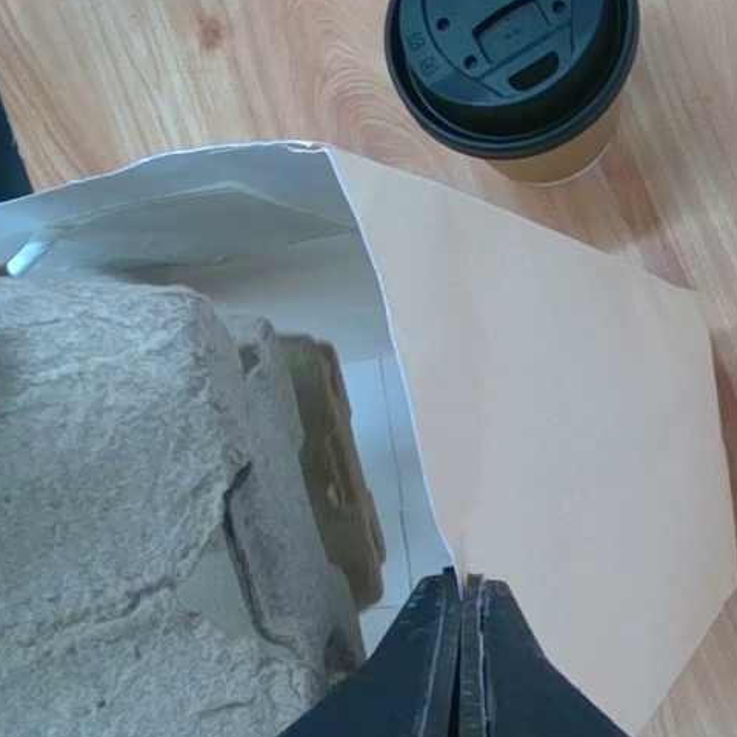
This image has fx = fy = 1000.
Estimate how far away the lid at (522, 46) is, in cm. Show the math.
Real span ≈ 8.7 cm
Edges: (386, 46), (636, 46)
Span in pixels = 636 − 386 = 250 px
Distance from the camera = focal length × real span ÷ span in pixels = 1000 × 8.7 ÷ 250 = 34.8 cm
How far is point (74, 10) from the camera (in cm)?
48.8
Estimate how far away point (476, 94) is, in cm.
33.5
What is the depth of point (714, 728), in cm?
41.7
